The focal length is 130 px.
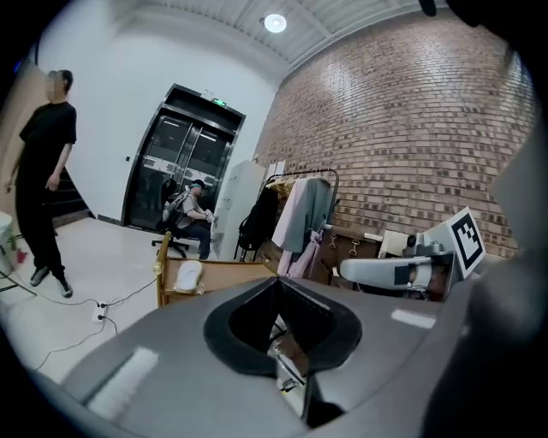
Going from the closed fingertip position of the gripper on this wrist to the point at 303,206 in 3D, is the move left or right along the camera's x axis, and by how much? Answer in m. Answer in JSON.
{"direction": "right", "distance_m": 0.184}

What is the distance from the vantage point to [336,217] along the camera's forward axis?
109.7 centimetres

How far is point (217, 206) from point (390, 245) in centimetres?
306.0

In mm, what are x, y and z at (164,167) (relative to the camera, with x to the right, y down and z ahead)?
(-2313, -1048, 2167)

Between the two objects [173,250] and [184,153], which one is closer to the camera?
[173,250]

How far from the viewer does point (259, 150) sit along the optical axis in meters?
2.803

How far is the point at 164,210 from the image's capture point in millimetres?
1587

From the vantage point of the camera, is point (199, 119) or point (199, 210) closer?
point (199, 210)

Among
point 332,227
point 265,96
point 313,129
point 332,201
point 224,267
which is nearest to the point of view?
point 332,227

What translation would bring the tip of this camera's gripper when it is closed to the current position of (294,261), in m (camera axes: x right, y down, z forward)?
(0.149, 0.284, 0.825)

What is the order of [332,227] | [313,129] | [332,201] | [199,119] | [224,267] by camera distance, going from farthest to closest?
[199,119] → [313,129] → [332,201] → [224,267] → [332,227]

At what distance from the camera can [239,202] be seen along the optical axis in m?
2.177

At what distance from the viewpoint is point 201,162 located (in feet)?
8.631

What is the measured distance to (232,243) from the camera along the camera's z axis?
2191 millimetres

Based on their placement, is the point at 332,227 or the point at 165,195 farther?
the point at 165,195

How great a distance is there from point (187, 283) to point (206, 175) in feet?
9.565

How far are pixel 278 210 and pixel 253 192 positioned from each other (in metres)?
0.752

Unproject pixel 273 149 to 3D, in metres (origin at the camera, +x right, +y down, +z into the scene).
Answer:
(-0.010, -1.288, 2.309)

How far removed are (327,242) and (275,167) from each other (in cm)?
180.1

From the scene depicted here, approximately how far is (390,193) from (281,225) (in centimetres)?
85.4

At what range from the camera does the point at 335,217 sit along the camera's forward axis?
1.104m

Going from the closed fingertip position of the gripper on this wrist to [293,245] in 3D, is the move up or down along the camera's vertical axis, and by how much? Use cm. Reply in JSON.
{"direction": "down", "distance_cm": 12.6}

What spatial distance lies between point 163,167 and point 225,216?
1794 millimetres

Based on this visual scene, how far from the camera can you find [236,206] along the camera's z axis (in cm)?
216.4

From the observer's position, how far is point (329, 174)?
1234 millimetres

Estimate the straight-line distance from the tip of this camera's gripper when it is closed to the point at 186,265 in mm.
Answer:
642

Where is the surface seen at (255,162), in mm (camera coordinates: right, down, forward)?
(-343, -996, 2286)
